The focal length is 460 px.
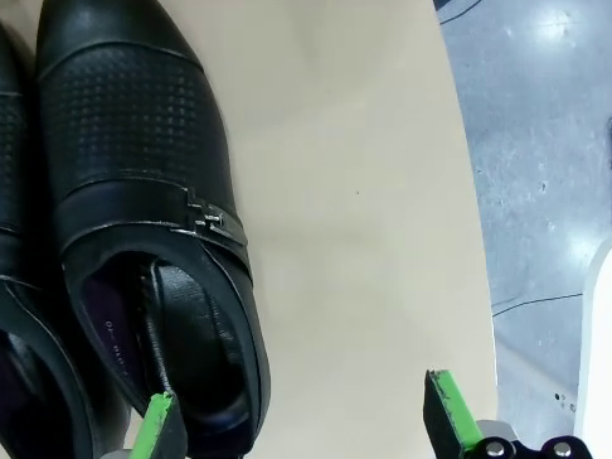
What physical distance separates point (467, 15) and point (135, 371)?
4.267 feet

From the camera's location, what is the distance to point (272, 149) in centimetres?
26.1

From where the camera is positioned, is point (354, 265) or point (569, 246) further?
point (569, 246)

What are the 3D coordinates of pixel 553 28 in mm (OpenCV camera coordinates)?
(784, -642, 1214)

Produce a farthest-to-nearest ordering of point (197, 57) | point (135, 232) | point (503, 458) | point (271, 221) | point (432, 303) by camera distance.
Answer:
point (432, 303) → point (271, 221) → point (197, 57) → point (135, 232) → point (503, 458)

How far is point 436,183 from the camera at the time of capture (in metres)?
0.28

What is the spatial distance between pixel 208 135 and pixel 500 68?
4.071ft

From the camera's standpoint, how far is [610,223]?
137.1 centimetres

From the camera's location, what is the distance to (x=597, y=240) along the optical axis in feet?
4.49

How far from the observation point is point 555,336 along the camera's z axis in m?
1.40

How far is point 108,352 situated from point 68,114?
0.11m

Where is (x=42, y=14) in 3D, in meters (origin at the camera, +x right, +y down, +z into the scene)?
(-0.139, -0.115, 0.197)

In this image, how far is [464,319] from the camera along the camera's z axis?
30.3 centimetres

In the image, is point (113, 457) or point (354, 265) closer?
point (113, 457)

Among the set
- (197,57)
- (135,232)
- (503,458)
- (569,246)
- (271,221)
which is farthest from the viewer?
(569,246)

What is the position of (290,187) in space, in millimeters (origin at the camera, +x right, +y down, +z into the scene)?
(-9, -25, 266)

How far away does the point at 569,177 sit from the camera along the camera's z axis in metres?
1.31

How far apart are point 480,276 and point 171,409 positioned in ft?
0.78

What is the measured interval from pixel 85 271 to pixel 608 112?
165.4 cm

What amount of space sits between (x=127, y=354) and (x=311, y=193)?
138 mm

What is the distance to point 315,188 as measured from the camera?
0.27 metres

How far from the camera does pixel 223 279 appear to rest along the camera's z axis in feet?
0.61

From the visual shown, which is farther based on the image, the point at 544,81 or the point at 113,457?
the point at 544,81
